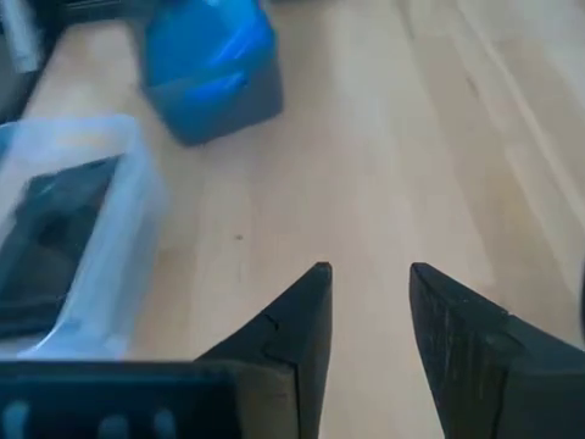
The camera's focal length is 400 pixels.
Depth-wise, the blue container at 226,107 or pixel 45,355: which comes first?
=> pixel 45,355
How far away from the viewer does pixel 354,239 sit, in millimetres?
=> ~321mm
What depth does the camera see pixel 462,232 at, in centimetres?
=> ~31cm
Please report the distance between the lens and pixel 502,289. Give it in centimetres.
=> ~28cm
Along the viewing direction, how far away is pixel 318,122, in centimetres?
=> ~40cm
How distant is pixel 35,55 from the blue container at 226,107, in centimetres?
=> ~34cm
